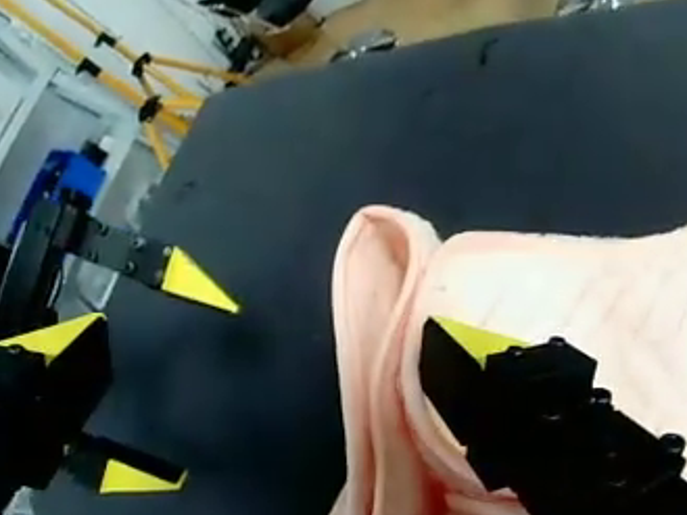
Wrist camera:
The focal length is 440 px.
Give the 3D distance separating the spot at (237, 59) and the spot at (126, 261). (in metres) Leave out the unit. 2.096
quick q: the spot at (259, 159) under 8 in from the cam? No
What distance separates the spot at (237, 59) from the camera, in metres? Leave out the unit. 1.984
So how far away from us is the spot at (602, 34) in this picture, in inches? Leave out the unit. 9.4
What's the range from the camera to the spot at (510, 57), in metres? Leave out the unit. 0.286
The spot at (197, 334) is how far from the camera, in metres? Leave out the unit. 0.376
